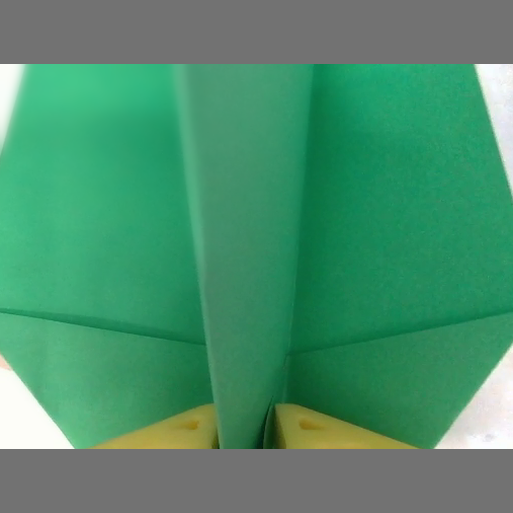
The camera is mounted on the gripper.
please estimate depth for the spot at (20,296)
9.8 cm.
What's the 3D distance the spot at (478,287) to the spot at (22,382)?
11.5 cm.
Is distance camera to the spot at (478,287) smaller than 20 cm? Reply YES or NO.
YES.
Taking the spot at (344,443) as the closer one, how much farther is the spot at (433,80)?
2.1 cm.
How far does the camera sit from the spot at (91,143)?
9.6 cm.
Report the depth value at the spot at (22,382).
10.0 cm.
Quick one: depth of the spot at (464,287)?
9.2 cm.
